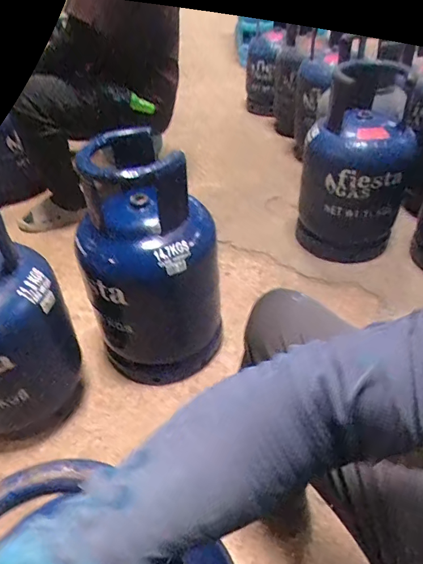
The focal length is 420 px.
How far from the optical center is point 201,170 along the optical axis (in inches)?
74.80

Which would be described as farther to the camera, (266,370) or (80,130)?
(80,130)

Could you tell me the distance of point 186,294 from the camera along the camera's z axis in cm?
94.3

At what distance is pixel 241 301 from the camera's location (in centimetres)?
126.0

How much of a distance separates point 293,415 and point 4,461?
898 millimetres

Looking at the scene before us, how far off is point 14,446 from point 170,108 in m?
1.131

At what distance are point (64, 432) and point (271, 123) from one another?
1.683 m

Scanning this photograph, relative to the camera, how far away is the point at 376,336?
247 millimetres

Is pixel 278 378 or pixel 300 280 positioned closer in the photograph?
pixel 278 378

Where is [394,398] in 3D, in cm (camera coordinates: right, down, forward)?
(9.5, 6.0, 21.9)

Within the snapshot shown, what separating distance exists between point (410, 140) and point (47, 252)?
1276 millimetres

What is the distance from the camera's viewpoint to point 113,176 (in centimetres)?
74.5

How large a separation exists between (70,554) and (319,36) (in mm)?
1900

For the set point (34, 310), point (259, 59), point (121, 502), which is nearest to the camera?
point (121, 502)

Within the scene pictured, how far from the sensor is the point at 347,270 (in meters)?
1.368

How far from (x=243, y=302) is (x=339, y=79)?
27.23 inches

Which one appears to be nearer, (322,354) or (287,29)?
(322,354)

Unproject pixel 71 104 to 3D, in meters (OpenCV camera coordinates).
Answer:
(-0.457, -0.580, 1.385)

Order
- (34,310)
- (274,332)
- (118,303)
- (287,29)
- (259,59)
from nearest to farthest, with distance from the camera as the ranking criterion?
1. (274,332)
2. (34,310)
3. (118,303)
4. (287,29)
5. (259,59)

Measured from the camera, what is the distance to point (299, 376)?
0.257 metres

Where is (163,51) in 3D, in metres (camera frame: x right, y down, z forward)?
(-0.155, -0.739, 1.357)

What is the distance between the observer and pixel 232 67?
2.579 meters

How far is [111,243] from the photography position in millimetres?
840
